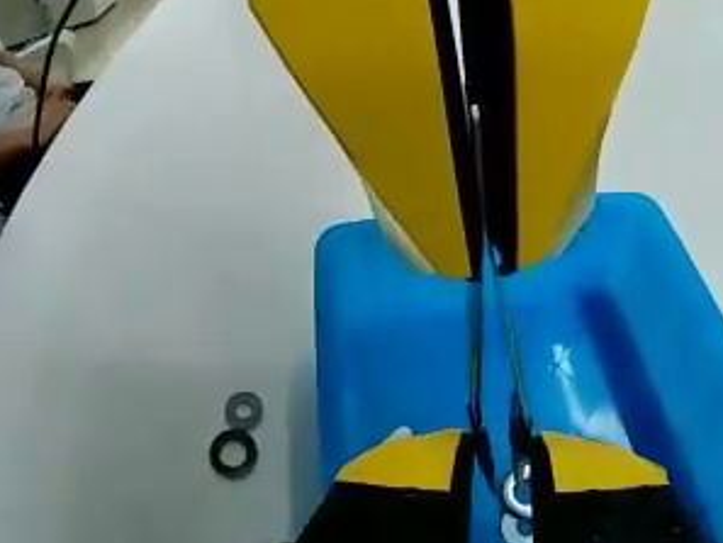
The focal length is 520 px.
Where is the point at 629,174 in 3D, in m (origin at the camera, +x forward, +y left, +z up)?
(0.249, -0.144, 0.052)

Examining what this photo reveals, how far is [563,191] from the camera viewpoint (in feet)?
0.212

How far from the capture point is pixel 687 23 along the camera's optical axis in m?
0.378

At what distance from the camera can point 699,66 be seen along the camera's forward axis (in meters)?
0.320

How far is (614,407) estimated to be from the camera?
0.166 metres

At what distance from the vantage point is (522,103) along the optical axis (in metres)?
0.059

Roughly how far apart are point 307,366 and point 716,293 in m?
0.180

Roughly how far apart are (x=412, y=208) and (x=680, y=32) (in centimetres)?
45.1

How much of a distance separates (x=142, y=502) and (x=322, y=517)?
130 millimetres

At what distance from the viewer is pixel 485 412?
17.6 centimetres

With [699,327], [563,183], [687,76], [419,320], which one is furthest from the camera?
[687,76]

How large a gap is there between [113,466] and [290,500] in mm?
77

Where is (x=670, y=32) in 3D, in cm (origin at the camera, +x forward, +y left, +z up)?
(36.3, -26.8, 21.3)

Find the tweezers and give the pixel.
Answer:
[475,349]

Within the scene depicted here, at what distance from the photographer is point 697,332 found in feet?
0.425

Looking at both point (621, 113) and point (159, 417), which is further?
point (621, 113)

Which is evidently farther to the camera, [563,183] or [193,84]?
[193,84]

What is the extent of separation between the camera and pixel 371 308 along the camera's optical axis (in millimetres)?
189
